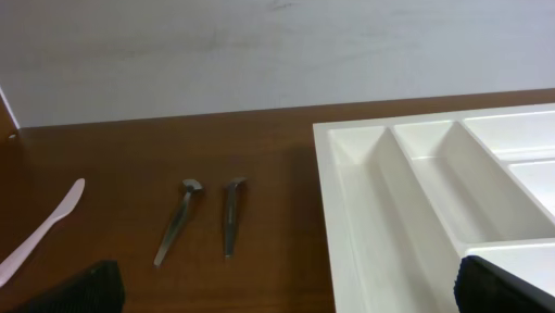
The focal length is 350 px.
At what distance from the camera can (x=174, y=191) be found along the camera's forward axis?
1.449 ft

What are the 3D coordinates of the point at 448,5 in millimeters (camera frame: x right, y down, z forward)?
(268, -237, 538)

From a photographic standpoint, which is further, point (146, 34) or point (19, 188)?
point (146, 34)

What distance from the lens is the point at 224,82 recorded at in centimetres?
62.1

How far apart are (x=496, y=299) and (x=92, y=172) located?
52.8 centimetres

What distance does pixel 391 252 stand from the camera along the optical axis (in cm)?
32.1

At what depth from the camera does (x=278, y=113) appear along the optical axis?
2.032 feet

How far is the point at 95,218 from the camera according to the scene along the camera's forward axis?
1.349 ft

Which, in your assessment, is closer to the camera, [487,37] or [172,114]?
[487,37]

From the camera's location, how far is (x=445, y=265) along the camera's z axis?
0.267 metres

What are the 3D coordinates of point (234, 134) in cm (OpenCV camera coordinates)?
(-6.9, -3.6, 56.8)

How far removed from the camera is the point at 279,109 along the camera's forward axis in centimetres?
63.3

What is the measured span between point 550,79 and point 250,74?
51.8 centimetres

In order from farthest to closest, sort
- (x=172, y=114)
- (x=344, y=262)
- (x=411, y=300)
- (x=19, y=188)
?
(x=172, y=114), (x=19, y=188), (x=411, y=300), (x=344, y=262)

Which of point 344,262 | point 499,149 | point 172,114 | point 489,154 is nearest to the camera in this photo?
point 344,262

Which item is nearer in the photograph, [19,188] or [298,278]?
[298,278]

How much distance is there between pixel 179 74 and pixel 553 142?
56.5 cm

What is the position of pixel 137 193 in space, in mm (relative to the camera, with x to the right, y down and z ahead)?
(-174, 46, 446)

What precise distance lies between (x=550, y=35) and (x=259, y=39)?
1.559 ft

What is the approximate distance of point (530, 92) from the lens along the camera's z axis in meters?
0.581

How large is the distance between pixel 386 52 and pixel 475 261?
54.8cm

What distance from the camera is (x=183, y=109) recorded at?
0.649 meters

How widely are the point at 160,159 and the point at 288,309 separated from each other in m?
0.320
